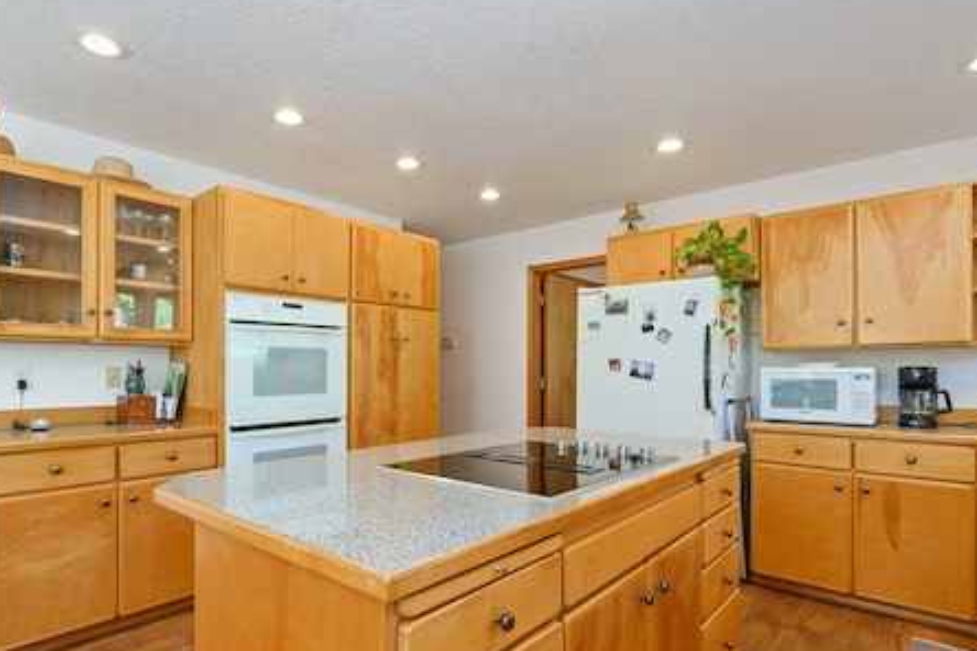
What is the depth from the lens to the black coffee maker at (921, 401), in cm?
279.1
